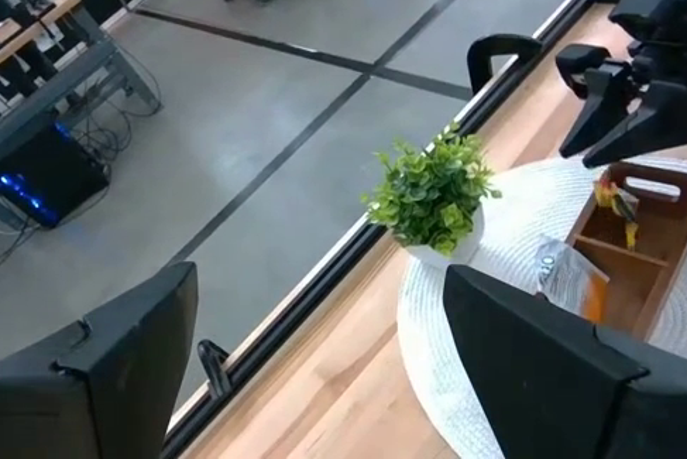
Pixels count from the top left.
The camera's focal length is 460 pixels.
the tray at x=641, y=269 depth along approach from the jaw tips: 9.8 in
sideways alignment to the tray at x=641, y=269: right 11.4 in
